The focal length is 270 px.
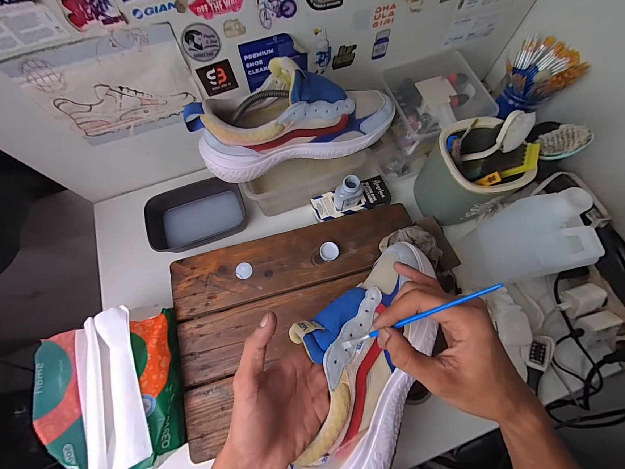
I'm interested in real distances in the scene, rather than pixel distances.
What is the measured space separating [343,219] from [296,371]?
10.43 inches

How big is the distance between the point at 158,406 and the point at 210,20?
1.603 feet

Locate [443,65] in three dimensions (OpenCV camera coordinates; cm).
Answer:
(24.6, -31.7, 50.8)

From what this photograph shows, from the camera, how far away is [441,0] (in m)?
0.416

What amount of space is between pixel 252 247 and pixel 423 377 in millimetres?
326

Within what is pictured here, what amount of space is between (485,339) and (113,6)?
481mm

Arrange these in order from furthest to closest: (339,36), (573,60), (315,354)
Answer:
(573,60) → (339,36) → (315,354)

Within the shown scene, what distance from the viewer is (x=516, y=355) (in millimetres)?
429

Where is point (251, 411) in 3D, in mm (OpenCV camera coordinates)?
(-52, 151, 232)

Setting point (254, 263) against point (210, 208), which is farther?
point (210, 208)

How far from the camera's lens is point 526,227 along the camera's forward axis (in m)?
0.346

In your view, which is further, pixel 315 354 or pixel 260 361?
pixel 315 354

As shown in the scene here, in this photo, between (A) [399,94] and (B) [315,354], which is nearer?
(B) [315,354]

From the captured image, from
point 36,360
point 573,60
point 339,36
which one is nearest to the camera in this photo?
point 36,360

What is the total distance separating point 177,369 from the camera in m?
0.392

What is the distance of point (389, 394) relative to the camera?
0.295 meters

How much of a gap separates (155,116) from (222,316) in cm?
33.1

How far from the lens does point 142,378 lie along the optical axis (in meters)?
0.344

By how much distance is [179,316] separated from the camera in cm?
42.7

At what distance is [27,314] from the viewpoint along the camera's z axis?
910 mm

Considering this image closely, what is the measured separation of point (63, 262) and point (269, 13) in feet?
3.574

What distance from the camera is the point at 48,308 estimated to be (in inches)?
38.37

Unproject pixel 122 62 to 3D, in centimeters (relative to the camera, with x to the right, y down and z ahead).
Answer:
(-23.9, -21.6, 34.1)
